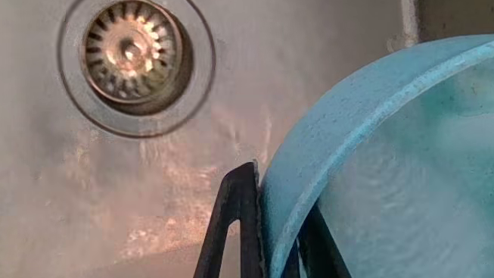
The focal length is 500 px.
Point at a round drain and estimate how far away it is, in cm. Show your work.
Position in the image: (135, 54)
Edges: (58, 57), (212, 57)
Span in pixels = 212 - 58 = 154 px
Actual span ≈ 11.4 cm
Depth = focal length * actual span / span in pixels = 500 * 11.4 / 154 = 37.0 cm
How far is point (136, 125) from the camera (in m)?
0.374
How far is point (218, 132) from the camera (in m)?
0.396
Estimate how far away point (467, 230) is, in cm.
17.5
